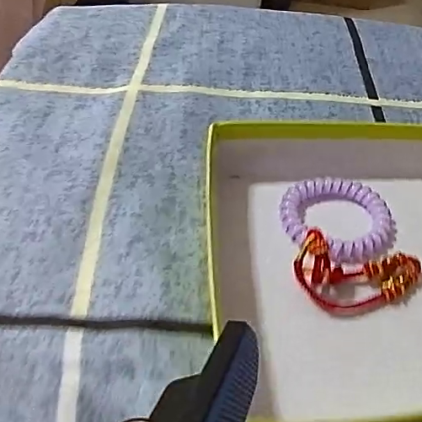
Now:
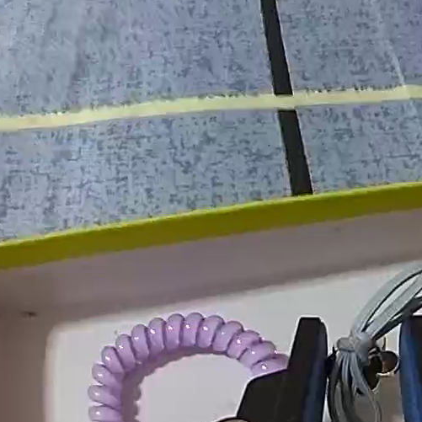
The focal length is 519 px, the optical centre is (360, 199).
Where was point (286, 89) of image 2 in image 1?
[374, 96]
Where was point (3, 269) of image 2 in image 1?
[242, 138]
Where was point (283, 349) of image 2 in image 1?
[382, 204]
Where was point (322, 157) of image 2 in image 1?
hidden
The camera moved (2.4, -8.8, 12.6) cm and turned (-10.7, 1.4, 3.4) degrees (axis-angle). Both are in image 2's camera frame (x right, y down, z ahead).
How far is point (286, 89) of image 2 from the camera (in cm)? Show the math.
Match in image 1: (374, 96)
Lens distortion: small
Without the rotation = (374, 96) rotated by (10.7, -1.4, -3.4) degrees = (352, -10)
Disparity in y = -10 − 89 = -99 px
Pixels from centre = -10 − 199 = -209 px
Depth = (focal length × move down − pixels from centre × move ahead) / disparity = (519 × (-8.8) − (-209) × 12.6) / (-99) = (-4567.2 − (-2633.4)) / (-99) = -1933.8 / (-99) = 19.5 cm
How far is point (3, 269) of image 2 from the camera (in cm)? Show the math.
Match in image 1: (242, 138)
Lens distortion: too large to triangulate
Depth ≈ 10.7 cm
